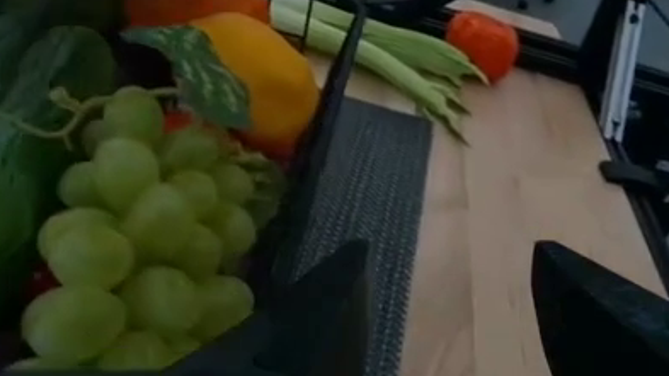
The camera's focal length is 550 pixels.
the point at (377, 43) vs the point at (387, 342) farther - The point at (377, 43)
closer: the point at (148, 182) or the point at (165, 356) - The point at (165, 356)
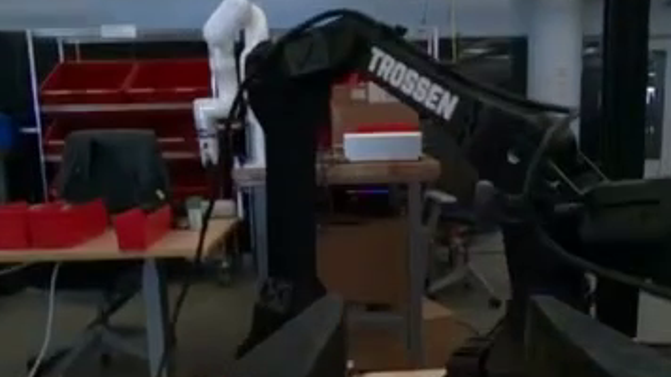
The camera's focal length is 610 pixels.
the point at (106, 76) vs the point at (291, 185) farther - The point at (106, 76)
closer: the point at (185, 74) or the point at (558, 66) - The point at (185, 74)
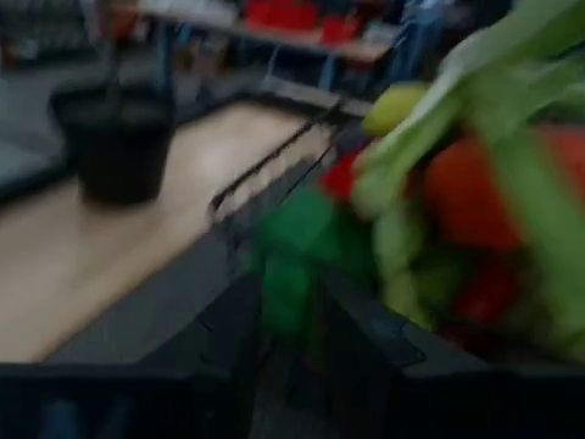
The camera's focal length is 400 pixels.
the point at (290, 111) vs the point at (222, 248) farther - The point at (290, 111)
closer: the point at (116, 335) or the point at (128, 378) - The point at (128, 378)
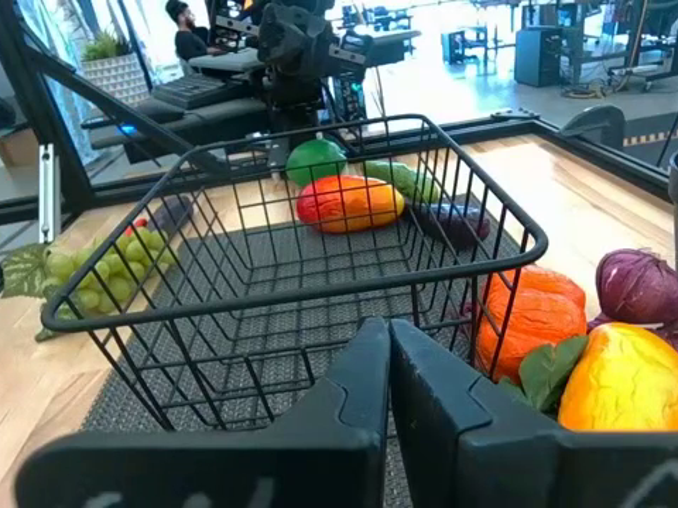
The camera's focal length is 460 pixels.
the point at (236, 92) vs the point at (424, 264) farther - The point at (236, 92)
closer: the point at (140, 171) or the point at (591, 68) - The point at (140, 171)
